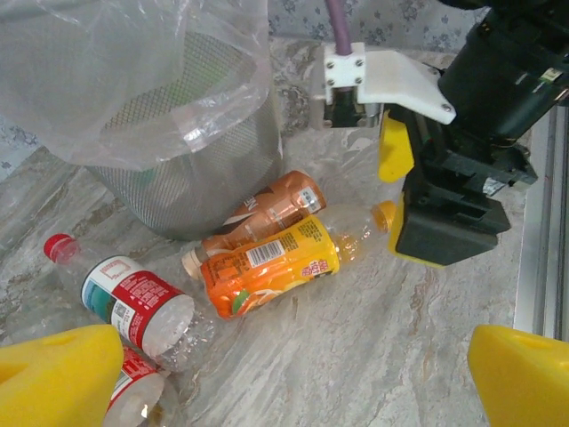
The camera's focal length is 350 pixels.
Going 10 inches along the direction the fingers point: short of the orange-label bottle at (268, 263) still?
=> Nope.
Does the ray from the fingers go within 1.9 inches of the orange-label bottle at (268, 263)?
=> Nope.
tcp to the brown-label bottle at (271, 207) along the approach axis, how far
Tell me briefly.
=> 10.1 inches forward.
is the brown-label bottle at (271, 207) left of the jaws
=> Yep.
